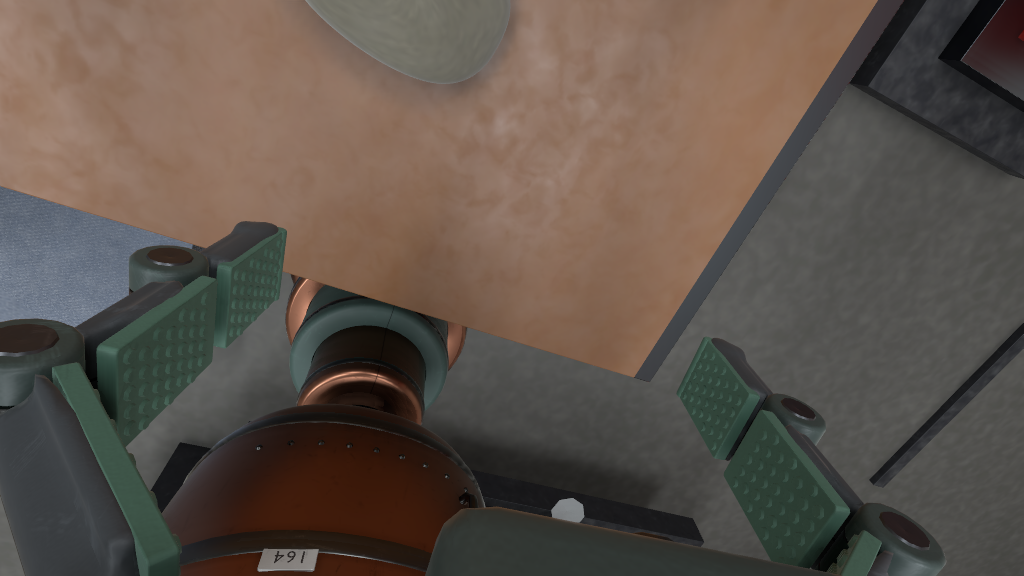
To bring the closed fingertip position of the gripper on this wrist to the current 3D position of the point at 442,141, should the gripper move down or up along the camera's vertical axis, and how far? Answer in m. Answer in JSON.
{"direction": "up", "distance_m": 0.165}

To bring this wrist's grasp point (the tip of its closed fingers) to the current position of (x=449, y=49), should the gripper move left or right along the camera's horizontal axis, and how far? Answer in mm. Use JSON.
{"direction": "left", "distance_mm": 52}

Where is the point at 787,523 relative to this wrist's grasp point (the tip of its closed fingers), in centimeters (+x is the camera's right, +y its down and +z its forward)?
(6.9, 4.5, -5.1)

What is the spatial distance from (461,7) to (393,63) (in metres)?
0.08

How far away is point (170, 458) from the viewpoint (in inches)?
66.89

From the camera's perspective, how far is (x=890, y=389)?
2035mm

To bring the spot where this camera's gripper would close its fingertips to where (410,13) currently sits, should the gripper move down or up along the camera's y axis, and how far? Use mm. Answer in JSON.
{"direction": "up", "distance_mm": 245}

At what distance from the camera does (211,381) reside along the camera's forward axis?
1665 millimetres

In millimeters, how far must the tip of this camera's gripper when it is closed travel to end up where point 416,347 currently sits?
822

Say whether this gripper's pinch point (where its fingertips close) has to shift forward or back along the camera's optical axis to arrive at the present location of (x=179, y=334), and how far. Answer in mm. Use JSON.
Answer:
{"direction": "back", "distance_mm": 62}

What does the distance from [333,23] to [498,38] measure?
5.81 inches

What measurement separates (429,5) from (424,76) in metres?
0.06

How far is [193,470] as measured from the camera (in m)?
0.61

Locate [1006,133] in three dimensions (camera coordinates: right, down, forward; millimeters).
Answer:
(1410, -440, 1482)

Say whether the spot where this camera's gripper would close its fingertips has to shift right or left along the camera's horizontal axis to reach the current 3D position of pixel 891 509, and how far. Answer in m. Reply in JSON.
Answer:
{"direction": "right", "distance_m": 0.087}

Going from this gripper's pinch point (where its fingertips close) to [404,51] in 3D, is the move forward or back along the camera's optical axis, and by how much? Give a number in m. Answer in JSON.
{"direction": "forward", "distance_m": 0.293}

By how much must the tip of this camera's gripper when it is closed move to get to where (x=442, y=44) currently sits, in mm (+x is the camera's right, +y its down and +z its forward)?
(-58, -229, 296)

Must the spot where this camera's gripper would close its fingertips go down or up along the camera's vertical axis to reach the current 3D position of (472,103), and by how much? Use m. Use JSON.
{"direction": "up", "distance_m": 0.200}

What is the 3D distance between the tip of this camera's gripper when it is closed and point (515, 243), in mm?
449

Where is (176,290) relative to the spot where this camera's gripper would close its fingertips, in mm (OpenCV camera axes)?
(-67, -9, -60)
